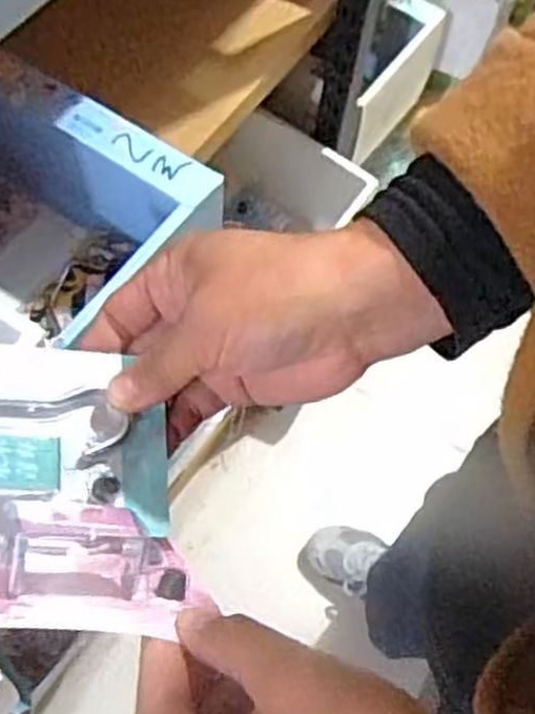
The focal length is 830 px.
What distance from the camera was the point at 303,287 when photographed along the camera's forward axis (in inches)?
12.66

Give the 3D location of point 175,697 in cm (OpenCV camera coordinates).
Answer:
(-3.0, 11.2, 25.7)

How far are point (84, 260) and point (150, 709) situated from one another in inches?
16.54

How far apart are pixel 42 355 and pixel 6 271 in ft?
0.945

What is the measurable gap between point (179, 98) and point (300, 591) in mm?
716

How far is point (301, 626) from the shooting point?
115.3 cm

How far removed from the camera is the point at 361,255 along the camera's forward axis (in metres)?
0.323

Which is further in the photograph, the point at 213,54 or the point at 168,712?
the point at 213,54

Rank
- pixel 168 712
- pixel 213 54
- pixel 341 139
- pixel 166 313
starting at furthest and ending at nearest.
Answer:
pixel 341 139 → pixel 213 54 → pixel 166 313 → pixel 168 712

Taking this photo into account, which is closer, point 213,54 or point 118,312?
point 118,312

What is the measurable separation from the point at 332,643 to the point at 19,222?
0.767 m

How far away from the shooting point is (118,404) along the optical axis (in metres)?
0.346

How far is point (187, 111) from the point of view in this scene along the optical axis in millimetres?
737

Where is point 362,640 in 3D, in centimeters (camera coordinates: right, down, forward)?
(13.5, 40.7, 114.3)

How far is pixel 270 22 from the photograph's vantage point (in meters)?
0.788

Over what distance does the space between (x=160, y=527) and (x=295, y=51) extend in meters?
0.555

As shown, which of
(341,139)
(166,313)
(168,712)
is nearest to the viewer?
(168,712)

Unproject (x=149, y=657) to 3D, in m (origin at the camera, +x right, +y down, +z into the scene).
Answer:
(-0.040, 0.102, 0.268)

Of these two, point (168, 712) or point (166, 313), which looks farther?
point (166, 313)

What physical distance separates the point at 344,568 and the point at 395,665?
0.507ft

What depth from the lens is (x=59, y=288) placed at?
0.605 m

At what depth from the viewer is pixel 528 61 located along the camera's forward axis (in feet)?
1.066

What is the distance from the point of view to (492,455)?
953mm
